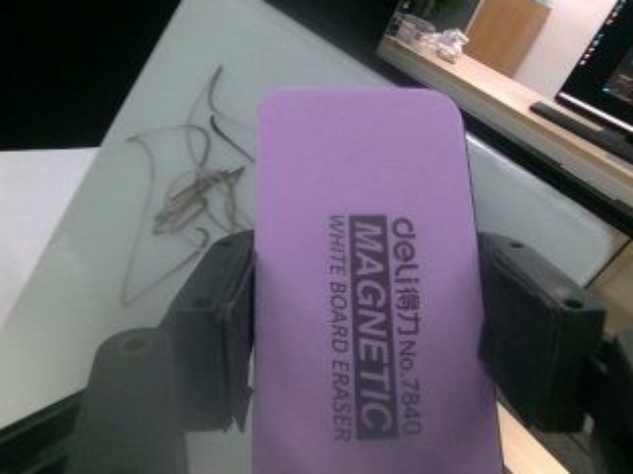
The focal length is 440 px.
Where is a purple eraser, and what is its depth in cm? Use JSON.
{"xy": [375, 398], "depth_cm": 7.8}
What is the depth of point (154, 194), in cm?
20.8
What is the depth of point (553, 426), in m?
0.070
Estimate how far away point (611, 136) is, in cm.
156.2
